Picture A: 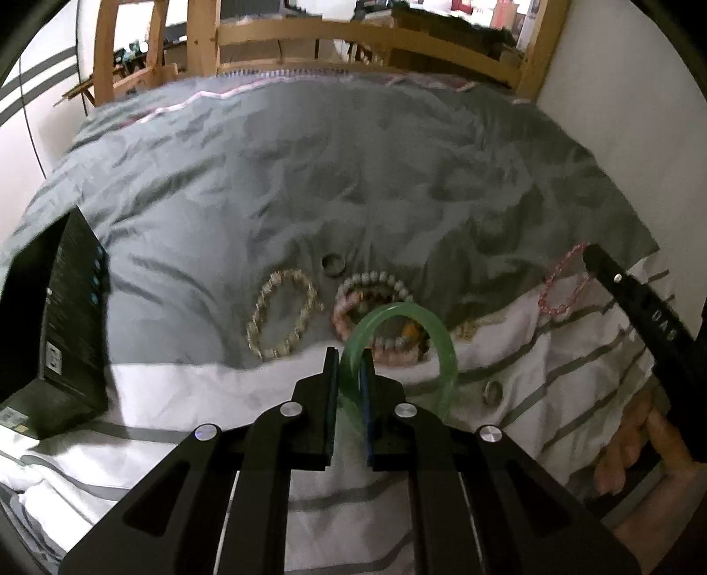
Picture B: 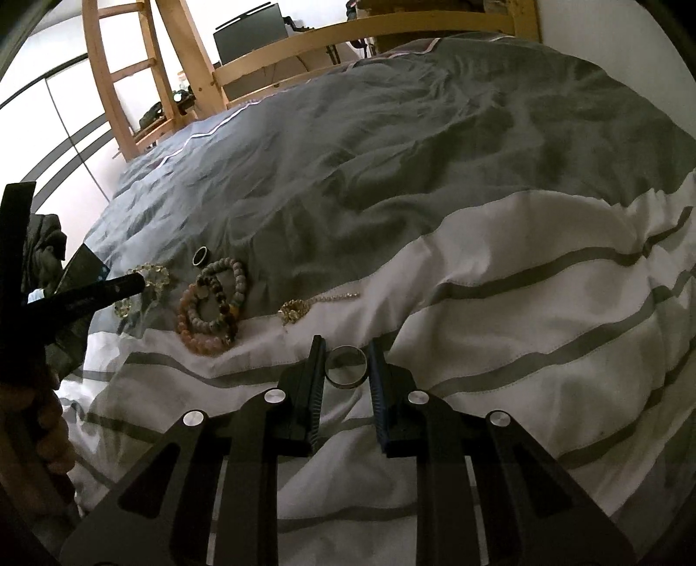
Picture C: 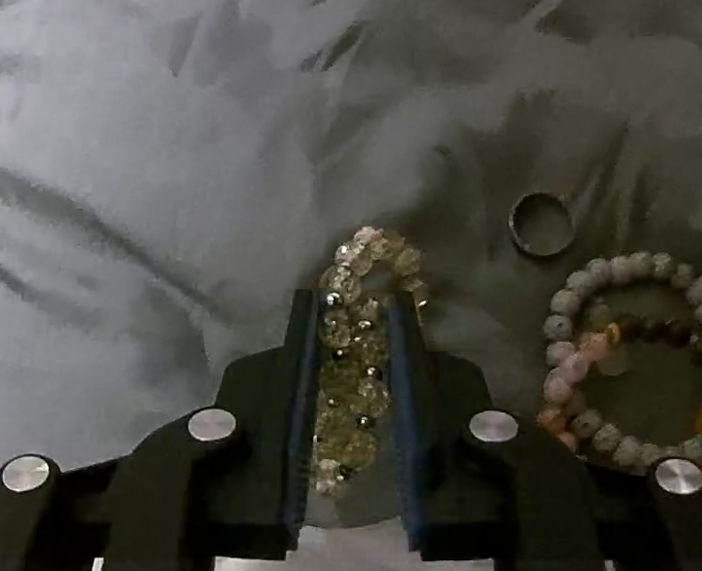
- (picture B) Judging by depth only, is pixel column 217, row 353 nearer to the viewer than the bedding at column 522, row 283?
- no
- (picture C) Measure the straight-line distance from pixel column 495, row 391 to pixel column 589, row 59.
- ~12.8 centimetres
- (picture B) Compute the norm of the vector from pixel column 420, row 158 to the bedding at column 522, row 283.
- ~13.0 centimetres
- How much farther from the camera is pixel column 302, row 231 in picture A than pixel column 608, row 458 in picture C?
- 7.8 centimetres
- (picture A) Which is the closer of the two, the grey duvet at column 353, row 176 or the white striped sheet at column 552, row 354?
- the white striped sheet
